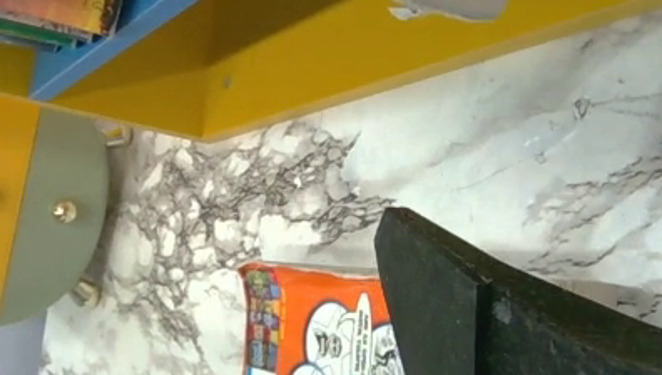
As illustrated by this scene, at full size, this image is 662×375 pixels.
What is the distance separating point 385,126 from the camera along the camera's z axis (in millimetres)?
388

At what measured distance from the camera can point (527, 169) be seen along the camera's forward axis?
1.032 feet

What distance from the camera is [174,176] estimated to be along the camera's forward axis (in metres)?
0.582

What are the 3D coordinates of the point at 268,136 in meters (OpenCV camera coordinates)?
(-0.042, -0.034, 0.475)

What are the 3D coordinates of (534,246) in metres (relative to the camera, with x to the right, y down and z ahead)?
(0.078, 0.023, 0.307)

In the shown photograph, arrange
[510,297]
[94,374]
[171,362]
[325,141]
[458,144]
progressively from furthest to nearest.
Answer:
[94,374] → [171,362] → [325,141] → [458,144] → [510,297]

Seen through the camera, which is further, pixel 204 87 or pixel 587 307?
pixel 204 87

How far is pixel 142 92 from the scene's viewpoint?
49.9cm

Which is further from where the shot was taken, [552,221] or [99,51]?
[99,51]

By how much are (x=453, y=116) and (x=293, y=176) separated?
0.419 feet

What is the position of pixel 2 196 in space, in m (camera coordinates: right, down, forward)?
(-0.279, 0.009, 0.581)

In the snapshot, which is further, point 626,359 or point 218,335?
point 218,335

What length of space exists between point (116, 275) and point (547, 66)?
1.477ft

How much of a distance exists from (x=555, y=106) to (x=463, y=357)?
8.58 inches

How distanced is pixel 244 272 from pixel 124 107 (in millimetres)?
165

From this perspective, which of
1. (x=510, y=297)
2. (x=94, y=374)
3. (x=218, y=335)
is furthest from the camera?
(x=94, y=374)

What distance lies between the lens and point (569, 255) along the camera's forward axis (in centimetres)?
29.5

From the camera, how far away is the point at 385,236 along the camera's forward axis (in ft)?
0.491

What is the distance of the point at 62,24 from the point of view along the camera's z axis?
0.303 metres

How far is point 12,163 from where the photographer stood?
584 mm

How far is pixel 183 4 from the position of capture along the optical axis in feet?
0.947

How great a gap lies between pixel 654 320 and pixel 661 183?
0.151ft

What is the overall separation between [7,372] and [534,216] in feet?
2.222
